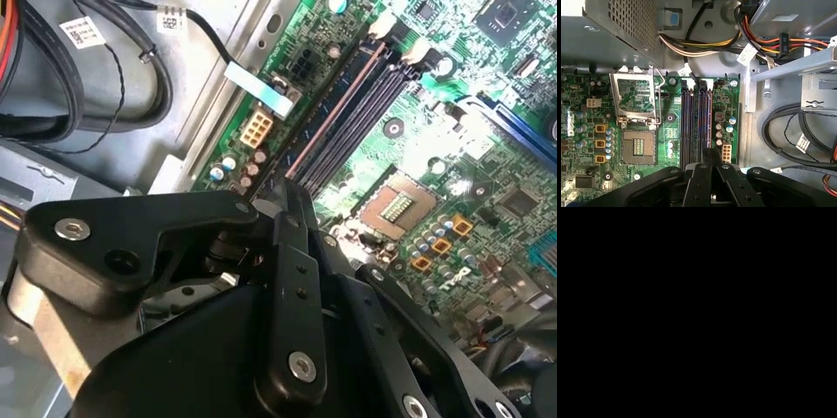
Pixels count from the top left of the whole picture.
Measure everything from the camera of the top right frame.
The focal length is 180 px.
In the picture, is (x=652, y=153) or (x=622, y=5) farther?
(x=652, y=153)

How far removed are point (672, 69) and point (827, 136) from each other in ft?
0.70

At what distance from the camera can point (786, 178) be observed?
101 millimetres

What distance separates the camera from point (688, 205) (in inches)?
2.91

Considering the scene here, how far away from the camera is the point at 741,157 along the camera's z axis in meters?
0.23

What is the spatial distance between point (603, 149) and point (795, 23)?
24.7 cm

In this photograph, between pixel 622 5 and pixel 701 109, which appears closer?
pixel 622 5

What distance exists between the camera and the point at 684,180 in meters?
0.11

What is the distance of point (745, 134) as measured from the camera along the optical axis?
23.0 centimetres

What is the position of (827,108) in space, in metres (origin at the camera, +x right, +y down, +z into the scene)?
(0.122, 0.005, 0.172)

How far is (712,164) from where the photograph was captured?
127mm

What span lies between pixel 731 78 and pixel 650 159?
0.14 m

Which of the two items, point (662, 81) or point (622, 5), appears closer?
point (622, 5)

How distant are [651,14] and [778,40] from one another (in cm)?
13.1

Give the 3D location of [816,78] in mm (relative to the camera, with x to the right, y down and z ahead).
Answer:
(111, -24, 171)

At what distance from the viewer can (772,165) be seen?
230 millimetres

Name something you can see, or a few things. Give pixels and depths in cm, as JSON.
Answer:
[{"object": "bare processor socket", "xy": [638, 146], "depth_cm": 21.8}]

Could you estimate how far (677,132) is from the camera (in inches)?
8.59
